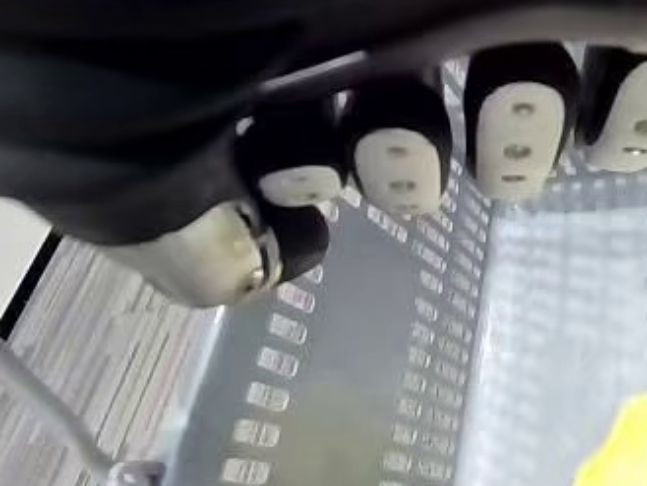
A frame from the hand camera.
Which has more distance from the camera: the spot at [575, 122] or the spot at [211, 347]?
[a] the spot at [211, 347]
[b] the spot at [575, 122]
[a]
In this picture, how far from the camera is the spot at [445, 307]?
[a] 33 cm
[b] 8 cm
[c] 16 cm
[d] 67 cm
[a]
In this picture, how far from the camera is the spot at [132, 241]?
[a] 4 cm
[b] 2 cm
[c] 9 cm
[c]
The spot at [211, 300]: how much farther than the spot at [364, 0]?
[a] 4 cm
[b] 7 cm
[a]
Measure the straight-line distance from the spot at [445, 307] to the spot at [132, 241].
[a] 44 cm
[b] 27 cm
[b]
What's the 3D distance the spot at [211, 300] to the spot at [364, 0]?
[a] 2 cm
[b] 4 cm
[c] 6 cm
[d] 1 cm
[c]
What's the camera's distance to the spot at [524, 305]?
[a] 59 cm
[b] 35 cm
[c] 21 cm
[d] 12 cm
[b]
